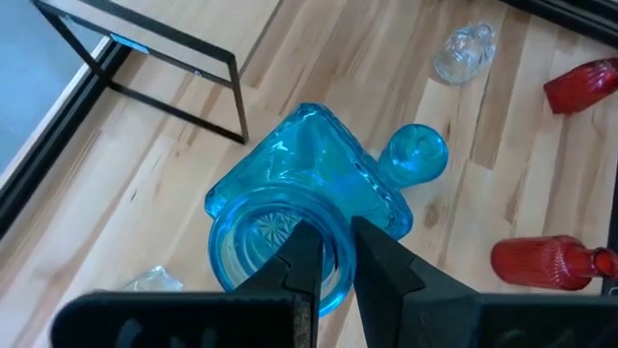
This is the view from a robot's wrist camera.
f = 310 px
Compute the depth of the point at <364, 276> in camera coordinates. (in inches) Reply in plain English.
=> Roughly 3.4 inches from the viewpoint.
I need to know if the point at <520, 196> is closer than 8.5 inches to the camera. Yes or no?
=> no
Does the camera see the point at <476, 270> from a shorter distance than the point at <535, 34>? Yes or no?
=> yes
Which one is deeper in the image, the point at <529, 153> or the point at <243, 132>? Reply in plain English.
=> The point at <529, 153>, it's more distant.
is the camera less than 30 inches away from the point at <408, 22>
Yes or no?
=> yes
